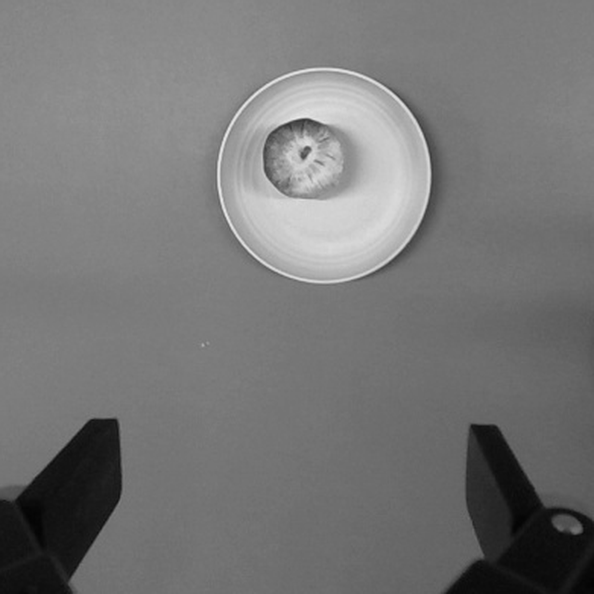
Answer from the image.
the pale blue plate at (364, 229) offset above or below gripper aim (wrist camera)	Up by 1.3 in
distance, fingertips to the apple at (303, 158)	14.3 in
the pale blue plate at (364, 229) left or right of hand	Right
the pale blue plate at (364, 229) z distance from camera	22.1 in
